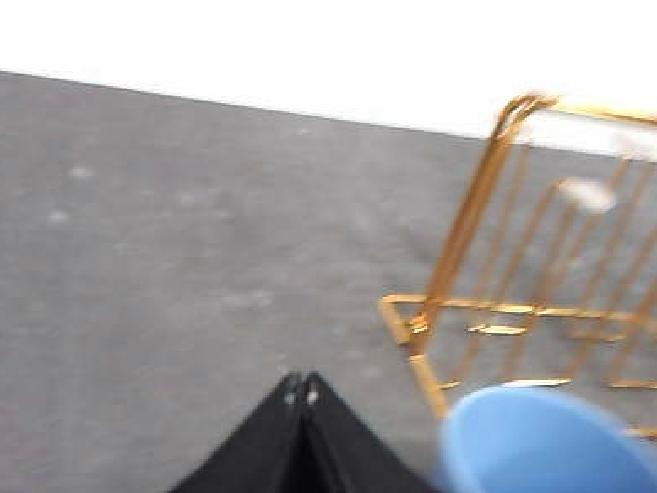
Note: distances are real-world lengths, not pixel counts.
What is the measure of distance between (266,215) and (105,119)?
0.190m

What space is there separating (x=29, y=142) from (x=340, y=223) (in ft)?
0.831

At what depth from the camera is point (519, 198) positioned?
2.459 feet

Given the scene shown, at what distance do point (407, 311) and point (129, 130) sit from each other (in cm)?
30.3

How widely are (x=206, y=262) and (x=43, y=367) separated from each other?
0.493ft

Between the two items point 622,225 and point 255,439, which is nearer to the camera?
point 255,439

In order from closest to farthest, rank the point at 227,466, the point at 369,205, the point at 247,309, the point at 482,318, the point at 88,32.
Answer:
the point at 227,466 → the point at 247,309 → the point at 482,318 → the point at 369,205 → the point at 88,32

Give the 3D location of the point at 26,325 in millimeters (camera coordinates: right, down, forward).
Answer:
(-164, 43, 411)

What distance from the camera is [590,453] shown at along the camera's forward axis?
29.3 cm

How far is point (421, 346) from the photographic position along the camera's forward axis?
0.484 metres

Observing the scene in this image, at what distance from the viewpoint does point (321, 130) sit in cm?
78.1

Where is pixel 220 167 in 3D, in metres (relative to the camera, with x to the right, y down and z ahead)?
(-0.092, -0.067, 0.645)

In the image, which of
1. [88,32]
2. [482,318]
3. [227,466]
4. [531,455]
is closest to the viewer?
[227,466]

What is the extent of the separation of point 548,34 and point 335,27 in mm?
248

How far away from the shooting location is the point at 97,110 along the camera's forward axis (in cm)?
68.6

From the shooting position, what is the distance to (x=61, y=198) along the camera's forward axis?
1.761 ft

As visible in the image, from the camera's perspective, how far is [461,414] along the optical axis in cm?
27.6

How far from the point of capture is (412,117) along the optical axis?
2.847 ft

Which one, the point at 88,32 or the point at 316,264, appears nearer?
the point at 316,264

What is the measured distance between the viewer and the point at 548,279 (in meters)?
0.620

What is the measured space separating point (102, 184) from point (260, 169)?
0.488 feet

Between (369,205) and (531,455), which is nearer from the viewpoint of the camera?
(531,455)

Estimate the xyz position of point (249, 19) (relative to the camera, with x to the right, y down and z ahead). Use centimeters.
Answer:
(-7.9, -22.5, 75.6)
